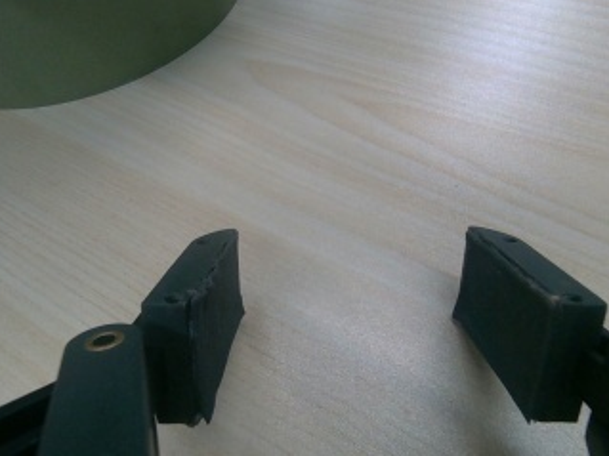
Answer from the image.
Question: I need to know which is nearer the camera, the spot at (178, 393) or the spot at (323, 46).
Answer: spot at (178, 393)

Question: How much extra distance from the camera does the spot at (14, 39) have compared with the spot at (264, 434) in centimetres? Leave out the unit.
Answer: 4.6

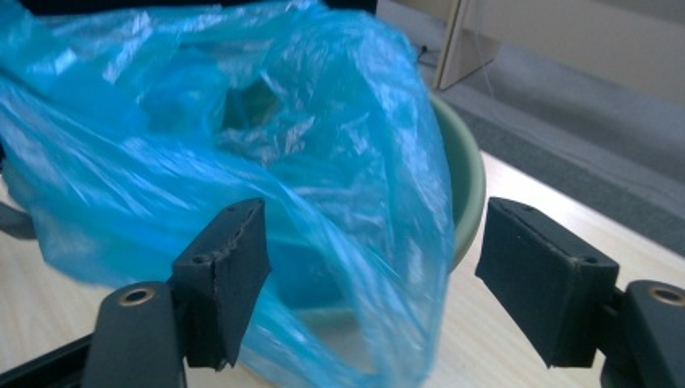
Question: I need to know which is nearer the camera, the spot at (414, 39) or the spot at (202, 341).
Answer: spot at (202, 341)

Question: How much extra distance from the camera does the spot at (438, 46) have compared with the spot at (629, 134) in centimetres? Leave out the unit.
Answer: 46.3

